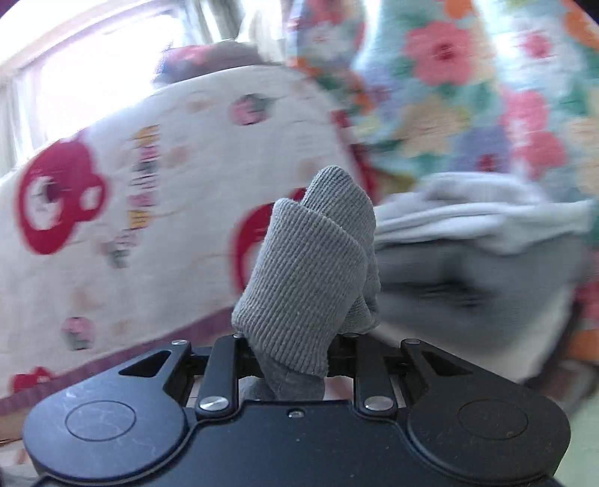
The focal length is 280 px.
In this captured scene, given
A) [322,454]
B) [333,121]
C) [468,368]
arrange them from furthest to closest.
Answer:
[333,121] > [468,368] > [322,454]

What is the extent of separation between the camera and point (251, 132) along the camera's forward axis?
51.4 cm

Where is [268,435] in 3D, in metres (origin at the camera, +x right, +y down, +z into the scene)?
(-0.005, 0.035, 0.049)

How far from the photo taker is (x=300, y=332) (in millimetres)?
92

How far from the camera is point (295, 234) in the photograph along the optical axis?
0.091 metres

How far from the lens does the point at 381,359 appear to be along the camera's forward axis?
0.259ft

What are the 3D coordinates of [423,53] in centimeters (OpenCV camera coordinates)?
(24.6, -39.8, 38.7)

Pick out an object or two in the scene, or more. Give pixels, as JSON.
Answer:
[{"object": "floral fabric", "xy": [468, 94]}]

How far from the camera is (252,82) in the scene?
1.724ft

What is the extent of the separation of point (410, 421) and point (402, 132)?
22.58 inches

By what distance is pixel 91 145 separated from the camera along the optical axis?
41.8 cm

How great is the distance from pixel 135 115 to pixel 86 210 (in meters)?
0.212

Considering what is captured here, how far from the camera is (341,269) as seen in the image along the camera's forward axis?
93 millimetres

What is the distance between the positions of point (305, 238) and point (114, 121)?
0.574 m

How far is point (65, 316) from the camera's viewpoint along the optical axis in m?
0.430

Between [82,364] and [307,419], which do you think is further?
[82,364]

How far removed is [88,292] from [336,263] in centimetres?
55.5

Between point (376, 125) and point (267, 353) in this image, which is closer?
point (267, 353)
